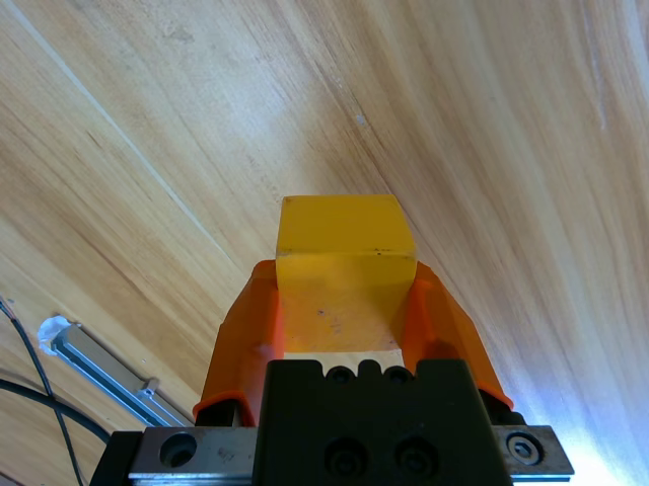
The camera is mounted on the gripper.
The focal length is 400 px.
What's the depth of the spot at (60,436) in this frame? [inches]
12.2 in
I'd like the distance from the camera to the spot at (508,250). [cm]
21.8 cm
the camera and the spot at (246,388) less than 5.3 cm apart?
No
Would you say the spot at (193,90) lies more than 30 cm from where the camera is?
No
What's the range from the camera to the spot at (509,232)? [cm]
21.2 cm
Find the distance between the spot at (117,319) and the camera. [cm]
24.9 cm
